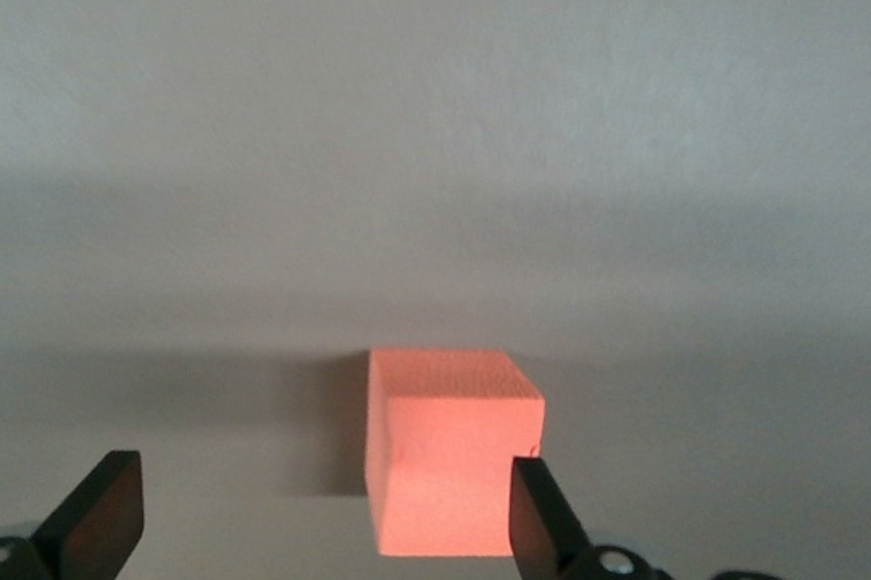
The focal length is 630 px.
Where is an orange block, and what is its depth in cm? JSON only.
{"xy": [452, 413], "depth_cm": 22.0}
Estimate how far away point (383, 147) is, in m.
0.260
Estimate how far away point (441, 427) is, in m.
0.220
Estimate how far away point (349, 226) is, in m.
0.264
